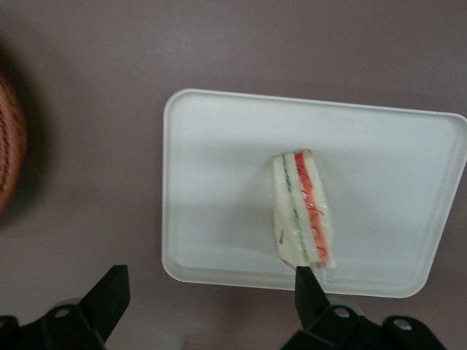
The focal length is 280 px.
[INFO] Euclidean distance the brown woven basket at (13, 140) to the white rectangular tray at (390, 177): 44.5 centimetres
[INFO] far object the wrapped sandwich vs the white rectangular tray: the white rectangular tray
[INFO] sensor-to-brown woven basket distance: 30.0 centimetres
